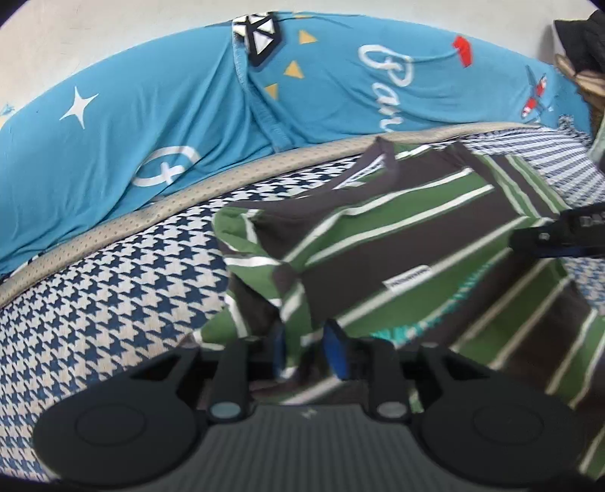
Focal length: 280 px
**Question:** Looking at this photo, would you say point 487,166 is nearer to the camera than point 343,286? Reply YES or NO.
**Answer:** NO

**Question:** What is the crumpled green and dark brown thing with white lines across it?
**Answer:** A striped shirt

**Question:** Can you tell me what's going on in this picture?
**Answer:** A black gripper is in front of a rumpled green and dark brown striped shirt lying on a blue-and-white houndstooth surface, with a blue printed cloth behind it.

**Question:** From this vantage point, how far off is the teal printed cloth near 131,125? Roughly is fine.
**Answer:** 22 cm

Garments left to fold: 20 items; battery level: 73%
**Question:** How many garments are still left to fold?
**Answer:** 20 items

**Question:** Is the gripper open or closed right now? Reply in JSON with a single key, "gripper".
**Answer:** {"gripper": "open"}

